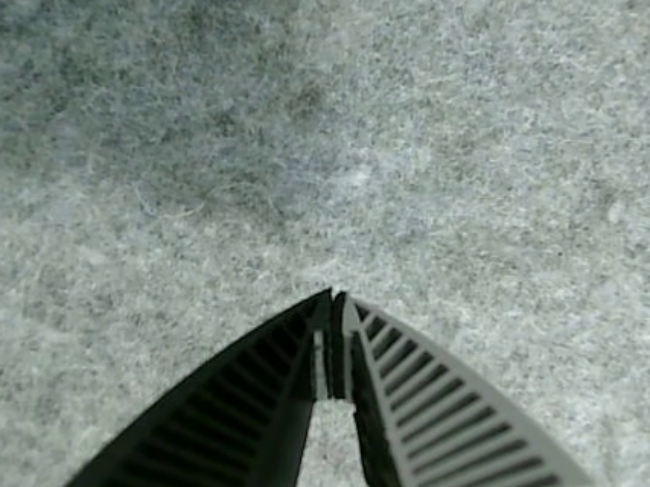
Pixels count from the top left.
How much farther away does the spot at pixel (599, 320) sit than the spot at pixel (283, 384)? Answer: Around 0.045 metres
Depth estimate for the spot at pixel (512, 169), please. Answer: Around 0.143 metres
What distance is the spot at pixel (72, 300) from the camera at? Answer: Around 0.149 metres
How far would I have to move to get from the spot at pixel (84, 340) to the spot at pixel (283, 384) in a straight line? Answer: Around 0.063 metres
